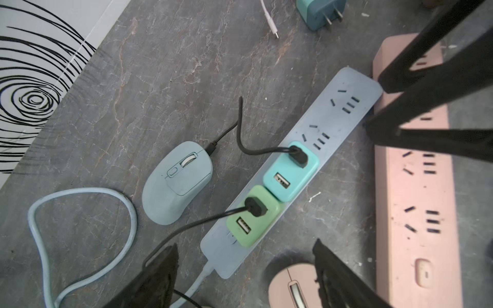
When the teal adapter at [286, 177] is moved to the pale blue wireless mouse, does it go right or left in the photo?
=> Left.
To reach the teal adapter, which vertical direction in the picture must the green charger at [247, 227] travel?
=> Up.
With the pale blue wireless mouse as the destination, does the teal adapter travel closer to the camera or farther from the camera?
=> Farther.
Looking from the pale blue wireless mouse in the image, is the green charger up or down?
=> Down.
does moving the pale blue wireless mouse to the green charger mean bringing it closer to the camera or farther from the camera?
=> Closer.
